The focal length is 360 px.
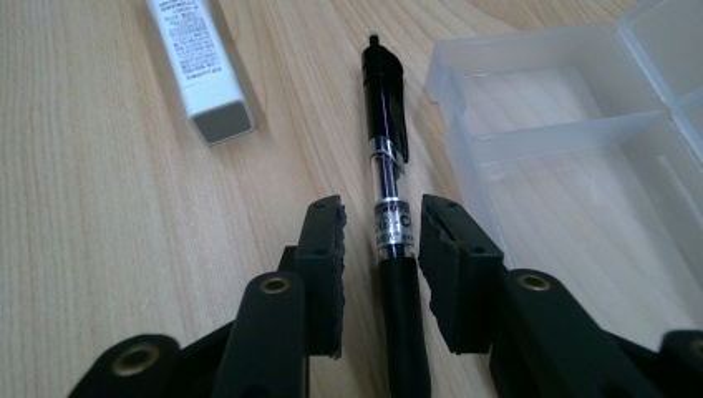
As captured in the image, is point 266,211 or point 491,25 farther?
point 491,25

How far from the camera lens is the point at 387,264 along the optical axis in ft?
0.31

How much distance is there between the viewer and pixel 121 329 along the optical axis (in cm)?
10.8

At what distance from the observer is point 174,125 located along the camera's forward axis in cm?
13.7

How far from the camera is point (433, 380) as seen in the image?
9.7 centimetres

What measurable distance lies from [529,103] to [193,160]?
0.437ft

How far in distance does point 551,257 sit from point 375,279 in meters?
0.06

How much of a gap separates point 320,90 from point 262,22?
0.153 ft

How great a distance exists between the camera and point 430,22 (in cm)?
16.2

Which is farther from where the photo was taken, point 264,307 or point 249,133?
point 249,133

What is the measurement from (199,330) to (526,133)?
122mm

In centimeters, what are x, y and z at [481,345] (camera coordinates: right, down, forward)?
(2.7, 3.0, 7.3)

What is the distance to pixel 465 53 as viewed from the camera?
0.14 metres

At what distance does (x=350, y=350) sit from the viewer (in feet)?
0.35

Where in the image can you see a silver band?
(395, 224)

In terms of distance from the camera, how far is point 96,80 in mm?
145

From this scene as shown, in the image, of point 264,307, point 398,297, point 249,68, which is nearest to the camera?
point 264,307

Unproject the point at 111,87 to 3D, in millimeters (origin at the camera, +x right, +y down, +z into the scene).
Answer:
(-96, -45, 144)
